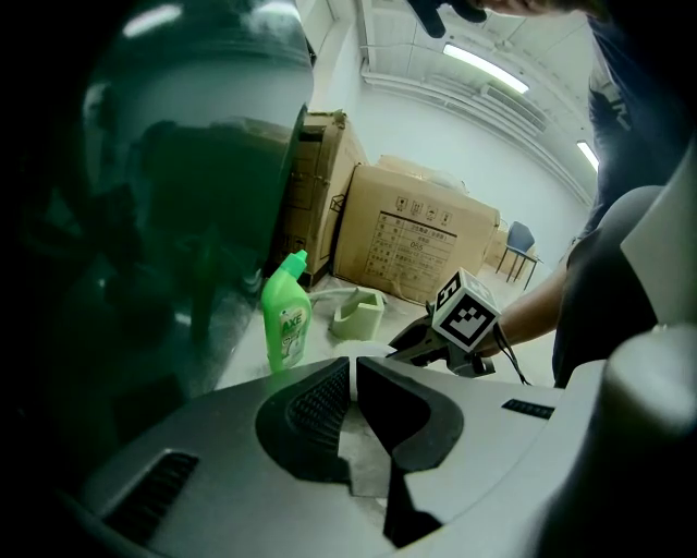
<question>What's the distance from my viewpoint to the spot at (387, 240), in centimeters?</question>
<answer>56.6 centimeters</answer>
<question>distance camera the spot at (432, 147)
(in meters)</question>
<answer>2.182 meters</answer>
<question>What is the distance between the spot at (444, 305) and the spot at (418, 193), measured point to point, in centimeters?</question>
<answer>43.4 centimeters</answer>
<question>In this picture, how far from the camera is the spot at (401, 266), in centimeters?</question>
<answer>59.3 centimeters</answer>
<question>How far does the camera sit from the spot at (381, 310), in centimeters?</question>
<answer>36.8 centimeters</answer>
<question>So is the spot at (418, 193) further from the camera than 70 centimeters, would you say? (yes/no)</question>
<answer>no</answer>
